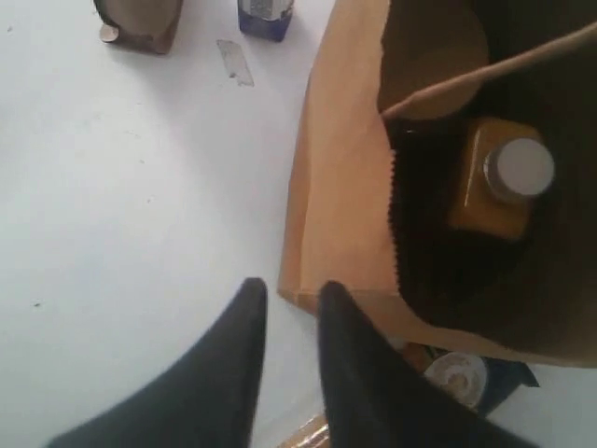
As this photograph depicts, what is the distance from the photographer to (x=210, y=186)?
1.392ft

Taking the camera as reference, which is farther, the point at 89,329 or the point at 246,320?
the point at 89,329

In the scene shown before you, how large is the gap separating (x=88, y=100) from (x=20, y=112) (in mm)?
60

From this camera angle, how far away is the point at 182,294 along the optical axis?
1.319ft

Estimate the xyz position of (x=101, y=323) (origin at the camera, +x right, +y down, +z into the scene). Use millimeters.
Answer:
(-165, 102, 391)

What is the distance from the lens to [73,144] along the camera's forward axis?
420mm

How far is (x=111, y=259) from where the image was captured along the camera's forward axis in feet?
1.321

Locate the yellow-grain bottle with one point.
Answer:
[499,182]

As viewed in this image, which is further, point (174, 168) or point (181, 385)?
point (174, 168)

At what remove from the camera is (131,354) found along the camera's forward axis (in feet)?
1.273

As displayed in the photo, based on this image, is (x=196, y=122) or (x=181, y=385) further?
(x=196, y=122)

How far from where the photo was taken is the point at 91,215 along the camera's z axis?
40.9 centimetres

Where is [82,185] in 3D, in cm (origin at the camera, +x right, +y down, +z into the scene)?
(-19.1, -1.5, 41.3)

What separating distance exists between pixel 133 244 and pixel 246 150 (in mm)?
132

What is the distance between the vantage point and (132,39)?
42.3 centimetres

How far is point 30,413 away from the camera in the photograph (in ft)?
1.213

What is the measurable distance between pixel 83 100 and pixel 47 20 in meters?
0.090

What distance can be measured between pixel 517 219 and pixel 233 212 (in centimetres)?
23.7
